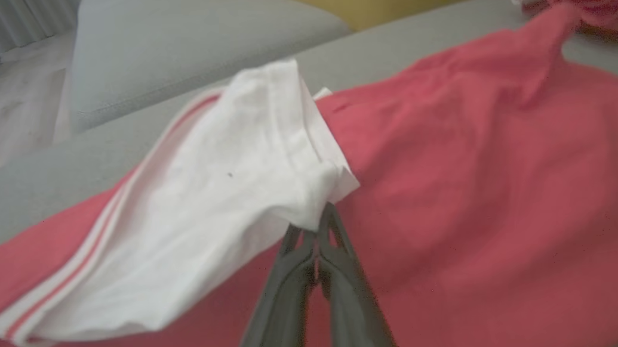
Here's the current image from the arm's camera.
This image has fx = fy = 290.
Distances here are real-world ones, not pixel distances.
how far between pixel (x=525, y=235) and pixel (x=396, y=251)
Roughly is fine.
6 cm.
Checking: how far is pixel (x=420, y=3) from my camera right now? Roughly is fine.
59 cm.
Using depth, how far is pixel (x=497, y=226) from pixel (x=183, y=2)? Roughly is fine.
95 cm.
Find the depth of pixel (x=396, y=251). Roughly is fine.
12 cm.
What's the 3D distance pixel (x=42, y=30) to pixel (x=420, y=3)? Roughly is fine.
346 cm.
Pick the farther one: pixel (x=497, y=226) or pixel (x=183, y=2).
Pixel (x=183, y=2).
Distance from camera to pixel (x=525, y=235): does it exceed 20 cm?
No.
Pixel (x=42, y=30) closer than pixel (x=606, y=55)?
No.
